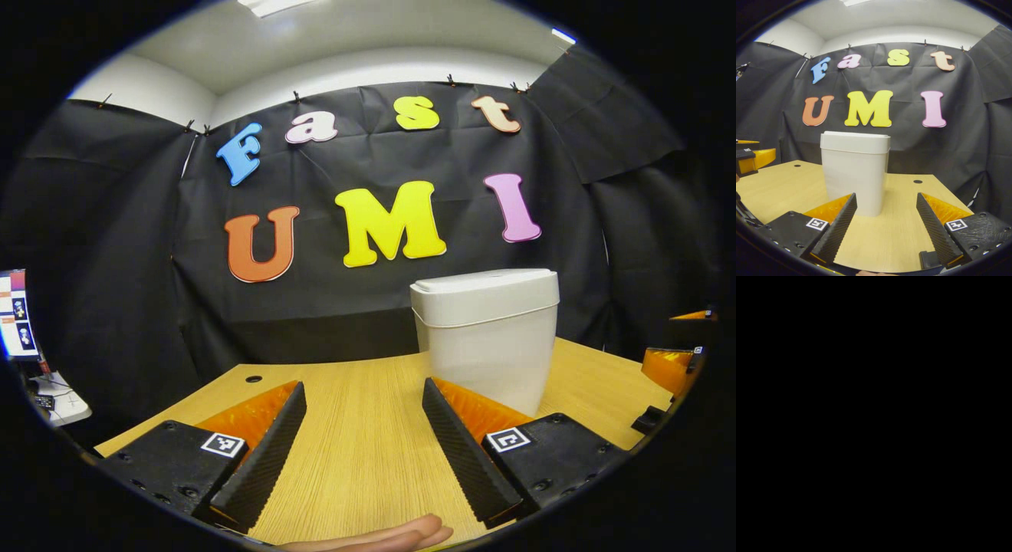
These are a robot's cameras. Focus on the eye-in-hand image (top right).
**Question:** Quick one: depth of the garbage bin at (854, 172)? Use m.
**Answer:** 0.317 m

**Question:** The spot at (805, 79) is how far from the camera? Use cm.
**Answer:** 97.6 cm

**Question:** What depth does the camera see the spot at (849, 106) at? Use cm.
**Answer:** 90.1 cm

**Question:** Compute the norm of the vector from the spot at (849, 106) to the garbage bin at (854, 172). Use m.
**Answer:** 0.708 m

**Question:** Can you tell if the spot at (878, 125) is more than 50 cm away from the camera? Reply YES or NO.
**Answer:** YES

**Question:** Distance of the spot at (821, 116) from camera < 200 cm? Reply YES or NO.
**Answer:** YES

